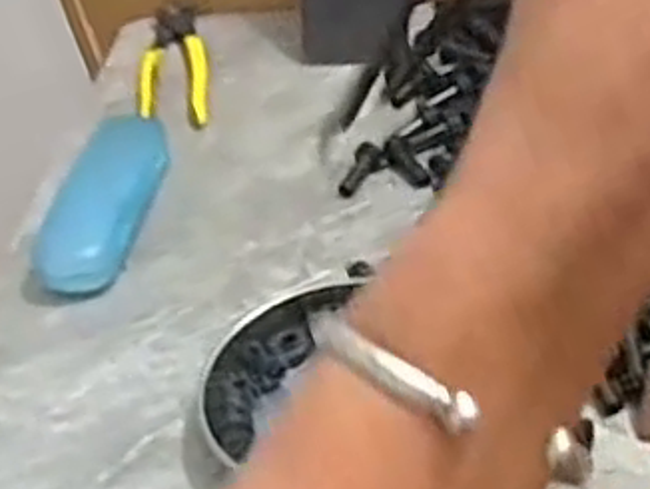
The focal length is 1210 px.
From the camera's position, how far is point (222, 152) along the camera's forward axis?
0.79 m

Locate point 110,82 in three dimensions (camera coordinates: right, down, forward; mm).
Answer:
(-159, -120, 917)

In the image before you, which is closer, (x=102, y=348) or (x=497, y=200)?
(x=497, y=200)

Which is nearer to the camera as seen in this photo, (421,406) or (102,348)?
(421,406)

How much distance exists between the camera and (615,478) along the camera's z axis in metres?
0.54

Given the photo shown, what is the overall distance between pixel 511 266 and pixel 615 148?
2.8 centimetres

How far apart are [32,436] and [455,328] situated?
44.0cm

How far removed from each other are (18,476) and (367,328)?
1.358 feet

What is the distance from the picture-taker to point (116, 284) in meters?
0.70

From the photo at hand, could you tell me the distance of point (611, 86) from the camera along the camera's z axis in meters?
0.21

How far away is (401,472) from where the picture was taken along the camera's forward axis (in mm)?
218

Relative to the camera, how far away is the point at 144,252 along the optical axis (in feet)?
2.34

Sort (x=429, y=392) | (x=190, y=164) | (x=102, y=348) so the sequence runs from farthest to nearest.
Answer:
(x=190, y=164), (x=102, y=348), (x=429, y=392)

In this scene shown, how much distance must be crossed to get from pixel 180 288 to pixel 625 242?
0.49 metres

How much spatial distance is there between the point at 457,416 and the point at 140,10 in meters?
0.83

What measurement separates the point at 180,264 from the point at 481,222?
1.627 ft

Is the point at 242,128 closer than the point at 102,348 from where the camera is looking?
No

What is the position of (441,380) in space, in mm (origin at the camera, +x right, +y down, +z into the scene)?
(21, 25, 217)

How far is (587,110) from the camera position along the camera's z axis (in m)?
0.21

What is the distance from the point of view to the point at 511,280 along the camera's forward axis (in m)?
0.21

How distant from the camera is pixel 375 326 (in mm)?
222

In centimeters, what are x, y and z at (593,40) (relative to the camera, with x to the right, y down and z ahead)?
(4.7, -3.6, 21.1)

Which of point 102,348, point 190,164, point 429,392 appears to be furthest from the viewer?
point 190,164
